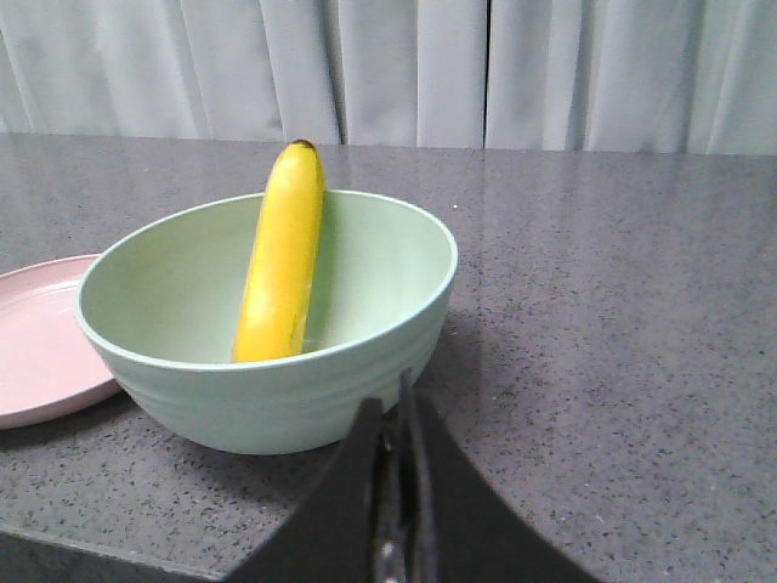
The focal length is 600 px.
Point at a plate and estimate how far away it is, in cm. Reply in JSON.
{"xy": [55, 375], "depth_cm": 39.4}
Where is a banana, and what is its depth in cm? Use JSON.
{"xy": [279, 279], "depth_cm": 34.9}
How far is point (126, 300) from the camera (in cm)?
34.1
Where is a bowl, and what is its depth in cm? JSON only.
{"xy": [160, 296], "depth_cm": 36.8}
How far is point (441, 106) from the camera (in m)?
0.78
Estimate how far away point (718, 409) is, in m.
0.34
